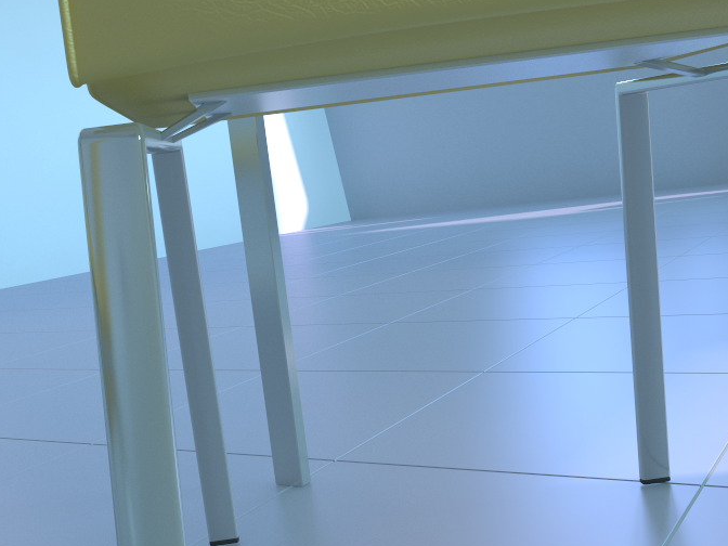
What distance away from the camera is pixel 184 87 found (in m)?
0.40

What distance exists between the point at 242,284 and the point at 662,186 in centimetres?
301

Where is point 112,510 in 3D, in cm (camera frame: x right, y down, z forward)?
(-24, 22, 89)

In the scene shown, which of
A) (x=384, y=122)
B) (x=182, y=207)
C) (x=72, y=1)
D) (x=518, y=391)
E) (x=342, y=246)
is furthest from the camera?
(x=384, y=122)

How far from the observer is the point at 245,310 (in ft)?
7.43

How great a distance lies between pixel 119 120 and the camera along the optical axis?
4.52 m

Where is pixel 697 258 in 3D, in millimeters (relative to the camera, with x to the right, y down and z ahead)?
(751, -33, 2226)

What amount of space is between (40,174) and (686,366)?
3472 millimetres

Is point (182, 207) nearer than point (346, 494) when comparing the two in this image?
Yes

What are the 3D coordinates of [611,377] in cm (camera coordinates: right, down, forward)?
(30, 13, 120)

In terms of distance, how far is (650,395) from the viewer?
80cm

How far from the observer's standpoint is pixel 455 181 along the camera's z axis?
18.8ft

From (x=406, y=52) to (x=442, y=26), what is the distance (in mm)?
22

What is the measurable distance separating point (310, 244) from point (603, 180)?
6.09 ft

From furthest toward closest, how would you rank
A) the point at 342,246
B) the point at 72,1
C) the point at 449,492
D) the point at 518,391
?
the point at 342,246
the point at 518,391
the point at 449,492
the point at 72,1

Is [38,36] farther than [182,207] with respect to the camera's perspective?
Yes

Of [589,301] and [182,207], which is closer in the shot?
[182,207]

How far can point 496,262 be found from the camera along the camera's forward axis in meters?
2.64

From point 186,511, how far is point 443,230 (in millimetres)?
3368

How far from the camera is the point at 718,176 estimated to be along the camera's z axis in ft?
16.4

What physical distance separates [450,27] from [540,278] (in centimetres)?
186

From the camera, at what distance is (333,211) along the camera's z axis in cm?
596

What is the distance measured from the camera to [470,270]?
253cm
